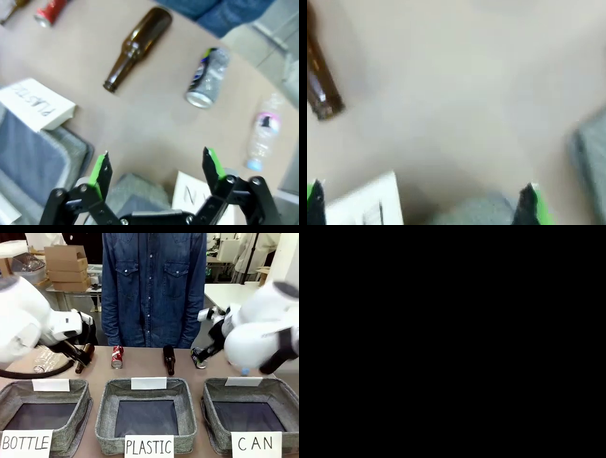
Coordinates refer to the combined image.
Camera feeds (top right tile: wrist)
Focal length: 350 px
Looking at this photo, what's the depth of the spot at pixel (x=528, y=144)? About 29.6 centimeters
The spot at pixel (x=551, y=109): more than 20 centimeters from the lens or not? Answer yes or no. Yes
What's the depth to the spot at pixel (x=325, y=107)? About 25.9 centimeters
